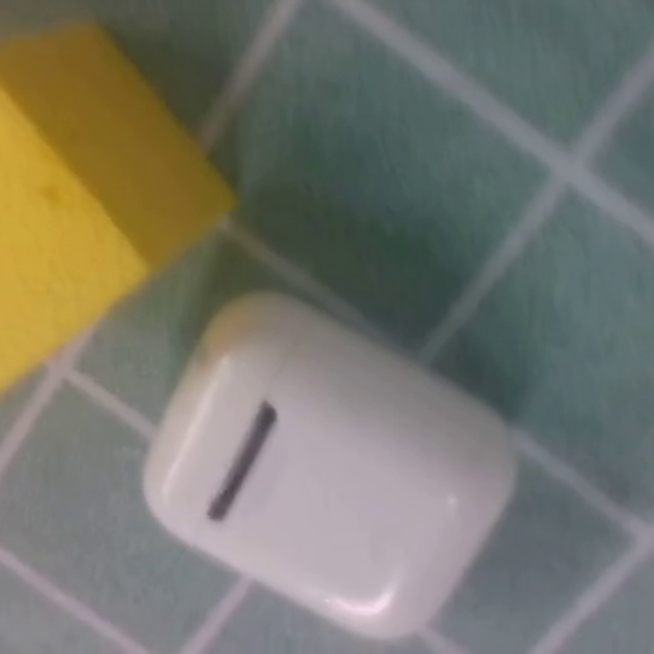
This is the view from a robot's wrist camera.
Looking from the yellow block at (38,200) in the image, is the white earbud case at (328,458) up or down?
Down
Looking at this image, is the yellow block at (38,200) placed to the right or the left of the white earbud case at (328,458)?
Left
if the fingers only open to 10cm, is the white earbud case at (328,458) too wide for them? Reply YES or NO.
NO
